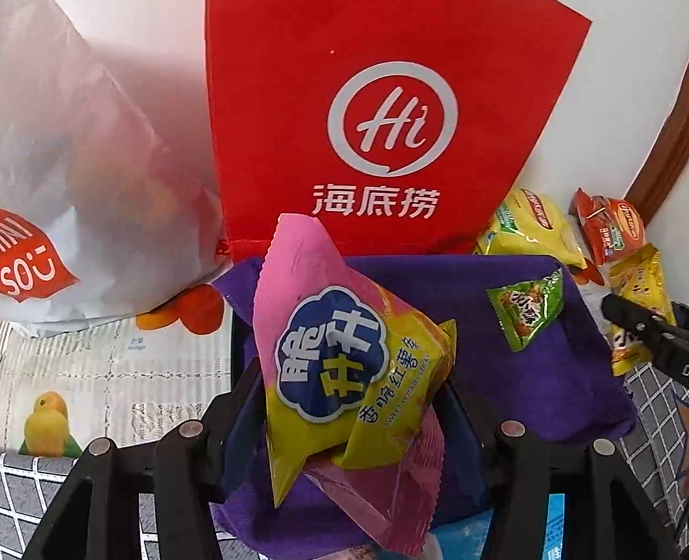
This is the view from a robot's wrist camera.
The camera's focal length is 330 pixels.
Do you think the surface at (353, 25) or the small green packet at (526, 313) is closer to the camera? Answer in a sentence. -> Looking at the surface at (353, 25) and the small green packet at (526, 313), the camera sits closer to the surface at (353, 25).
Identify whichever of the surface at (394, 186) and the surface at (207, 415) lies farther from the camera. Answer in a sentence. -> In terms of distance to the camera, between the surface at (394, 186) and the surface at (207, 415) the larger belongs to the surface at (394, 186).
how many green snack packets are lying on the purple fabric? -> Just one
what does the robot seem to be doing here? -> It seems to be moving a snack bag into or out of the purple container.
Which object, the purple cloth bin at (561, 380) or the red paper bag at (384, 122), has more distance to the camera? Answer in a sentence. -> Comparing the purple cloth bin at (561, 380) with the red paper bag at (384, 122), the object at greater depth is the purple cloth bin.
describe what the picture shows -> A black gripper holds a pink and yellow snack bag over a purple fabric container, with a red bag, a white plastic bag and more snack packets around it.
